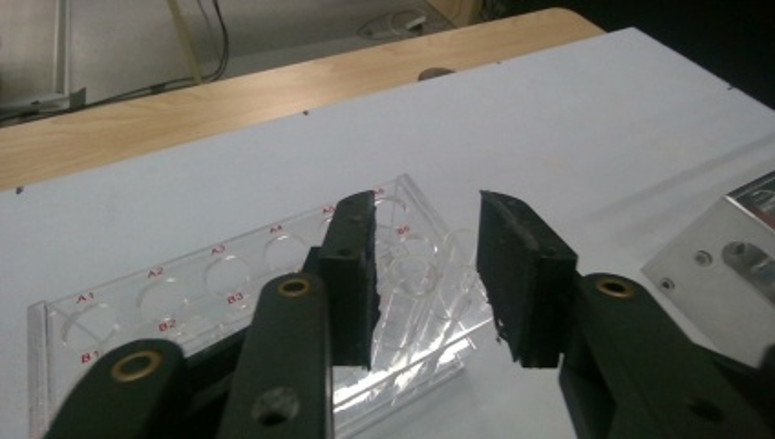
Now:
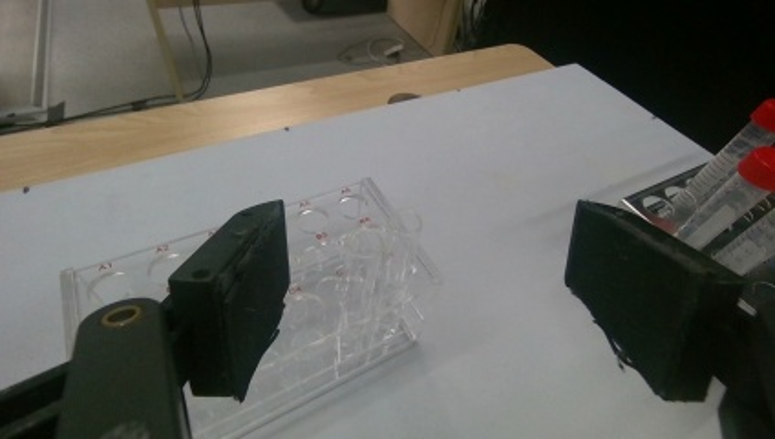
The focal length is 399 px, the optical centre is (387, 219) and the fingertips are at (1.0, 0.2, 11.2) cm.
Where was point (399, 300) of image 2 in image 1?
[450, 331]
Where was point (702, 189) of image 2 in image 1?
out of view
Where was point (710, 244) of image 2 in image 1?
out of view
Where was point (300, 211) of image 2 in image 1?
[324, 218]
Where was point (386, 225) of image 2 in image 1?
[429, 236]
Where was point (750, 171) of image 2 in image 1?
out of view
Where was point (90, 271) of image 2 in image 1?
[69, 303]
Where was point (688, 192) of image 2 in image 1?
out of view
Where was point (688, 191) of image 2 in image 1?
out of view
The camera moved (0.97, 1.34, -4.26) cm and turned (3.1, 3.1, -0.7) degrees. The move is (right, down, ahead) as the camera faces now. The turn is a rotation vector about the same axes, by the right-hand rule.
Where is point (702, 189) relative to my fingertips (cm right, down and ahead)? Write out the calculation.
In image 1: out of view, so can't triangulate
Depth ≈ 25.4 cm
Right of the camera ≈ 20.4 cm
Down from the camera ≈ -2.0 cm
From the fingertips = (right, down, depth) - fingertips = (20.4, -2.0, 25.4) - (1.0, 0.2, 11.2) = (19.4, -2.2, 14.2) cm
Would the fingertips close on that exact spot? no
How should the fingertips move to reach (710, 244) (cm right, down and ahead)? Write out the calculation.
In image 1: out of view, so can't triangulate
Depth ≈ 22.4 cm
Right of the camera ≈ 18.4 cm
Down from the camera ≈ 1.4 cm
From the fingertips = (right, down, depth) - fingertips = (18.4, 1.4, 22.4) - (1.0, 0.2, 11.2) = (17.4, 1.2, 11.2) cm
Would the fingertips close on that exact spot? no
